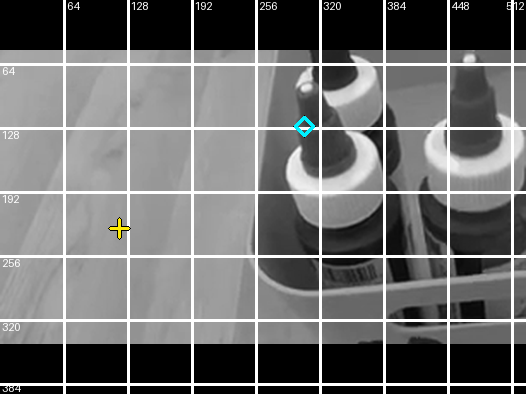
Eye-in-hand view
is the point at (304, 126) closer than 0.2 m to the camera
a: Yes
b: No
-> a: Yes
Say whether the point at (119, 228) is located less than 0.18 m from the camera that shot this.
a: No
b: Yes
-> a: No
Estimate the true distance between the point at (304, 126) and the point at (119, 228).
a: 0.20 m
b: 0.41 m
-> a: 0.20 m
